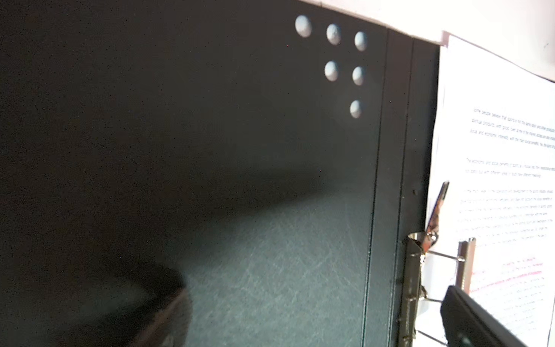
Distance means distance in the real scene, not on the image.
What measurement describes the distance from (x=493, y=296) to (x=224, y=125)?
0.247m

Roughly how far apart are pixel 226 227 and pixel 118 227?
36 mm

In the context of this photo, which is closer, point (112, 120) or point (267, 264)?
point (112, 120)

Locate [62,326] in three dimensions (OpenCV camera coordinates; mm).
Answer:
(-70, 47, 96)

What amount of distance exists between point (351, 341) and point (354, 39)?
15.2 centimetres

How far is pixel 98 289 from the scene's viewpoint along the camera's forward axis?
0.321 ft

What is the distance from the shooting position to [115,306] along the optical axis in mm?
100

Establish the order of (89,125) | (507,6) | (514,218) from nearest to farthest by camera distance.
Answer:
(89,125), (507,6), (514,218)

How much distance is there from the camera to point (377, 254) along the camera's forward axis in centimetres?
14.1

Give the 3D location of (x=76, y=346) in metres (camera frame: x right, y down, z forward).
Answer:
(-0.067, 0.054, 0.098)

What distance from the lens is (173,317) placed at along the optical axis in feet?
0.300

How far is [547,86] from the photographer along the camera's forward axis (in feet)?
0.599

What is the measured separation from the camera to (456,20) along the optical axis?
13.8cm

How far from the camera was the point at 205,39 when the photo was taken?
9.6 centimetres

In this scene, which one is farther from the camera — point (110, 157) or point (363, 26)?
point (363, 26)

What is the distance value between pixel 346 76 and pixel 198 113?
0.227 ft

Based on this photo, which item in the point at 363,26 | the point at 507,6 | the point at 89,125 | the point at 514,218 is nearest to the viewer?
the point at 89,125

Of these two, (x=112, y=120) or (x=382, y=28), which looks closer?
(x=112, y=120)

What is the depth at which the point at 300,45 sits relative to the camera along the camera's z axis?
0.355 feet

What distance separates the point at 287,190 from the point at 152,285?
6.1cm

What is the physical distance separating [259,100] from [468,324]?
103 millimetres

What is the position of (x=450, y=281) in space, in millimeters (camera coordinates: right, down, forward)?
(123, 72, 168)

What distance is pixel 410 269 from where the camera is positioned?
150mm
